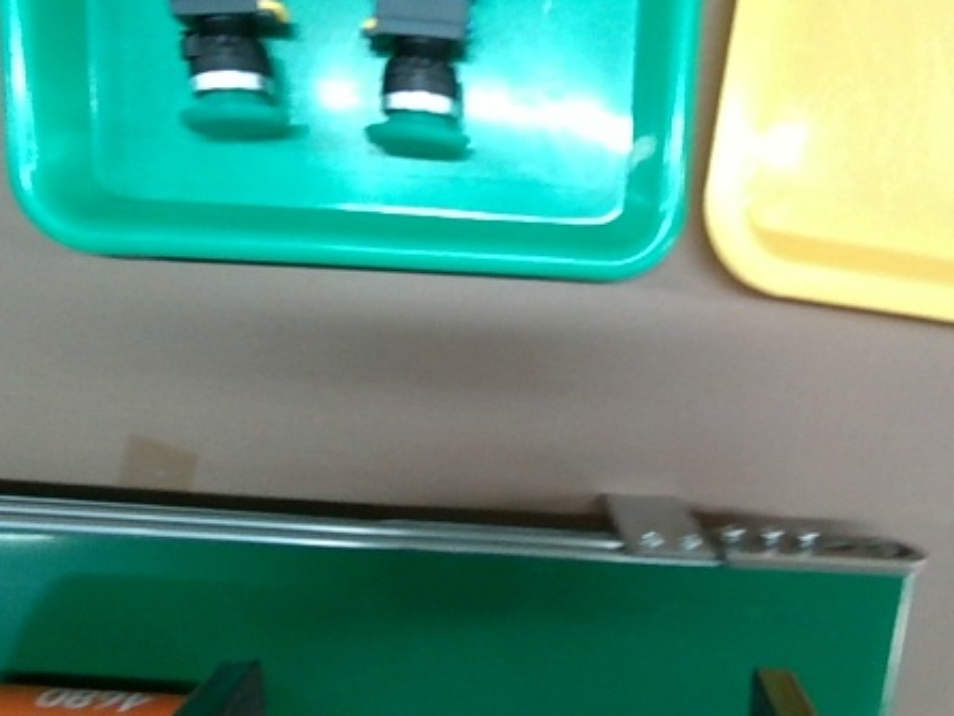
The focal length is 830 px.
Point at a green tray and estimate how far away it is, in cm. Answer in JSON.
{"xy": [580, 67], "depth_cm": 33.1}
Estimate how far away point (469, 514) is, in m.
0.364
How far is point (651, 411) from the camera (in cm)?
36.1
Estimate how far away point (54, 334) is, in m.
0.337
